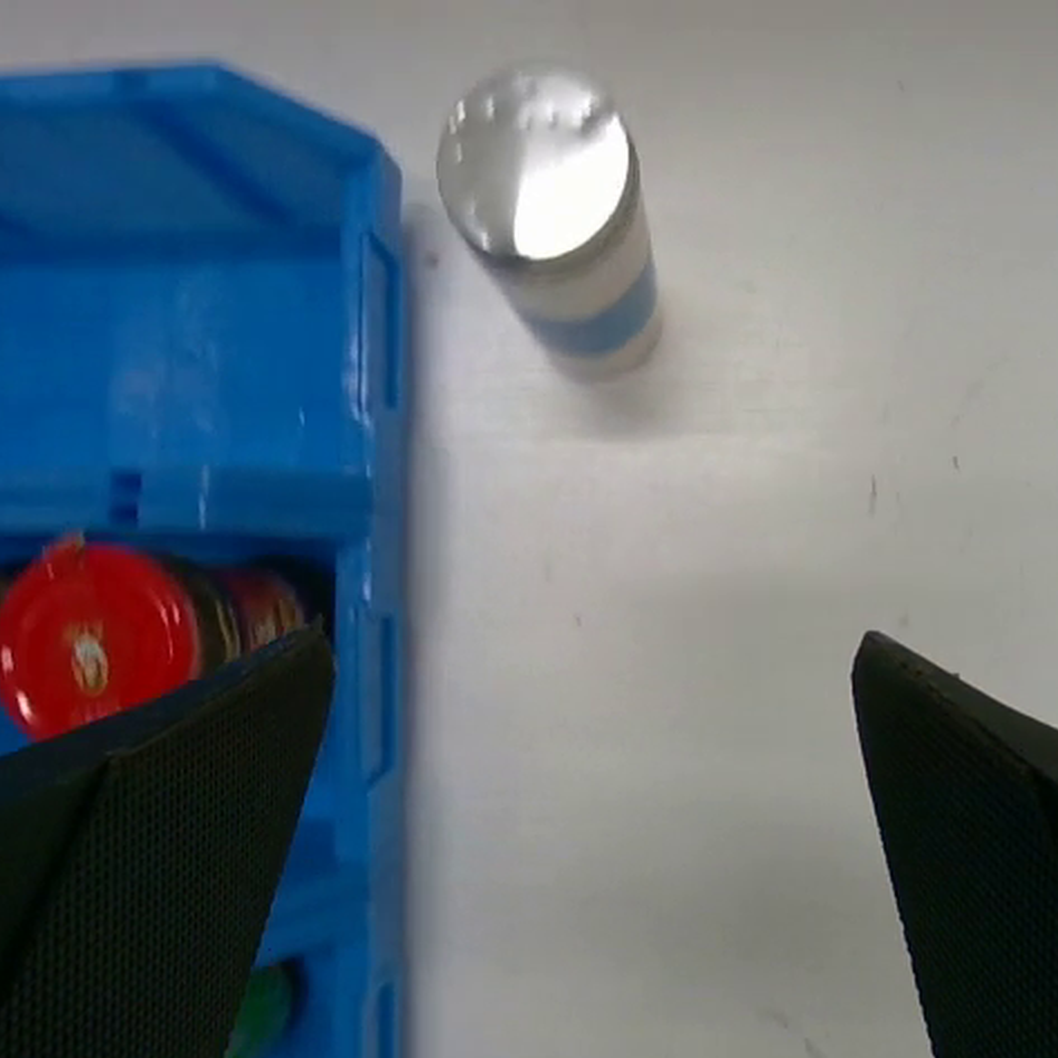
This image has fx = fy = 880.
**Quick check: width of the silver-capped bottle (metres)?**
0.05 m

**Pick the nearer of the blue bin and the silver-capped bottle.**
the silver-capped bottle

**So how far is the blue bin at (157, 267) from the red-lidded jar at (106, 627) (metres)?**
0.23 m

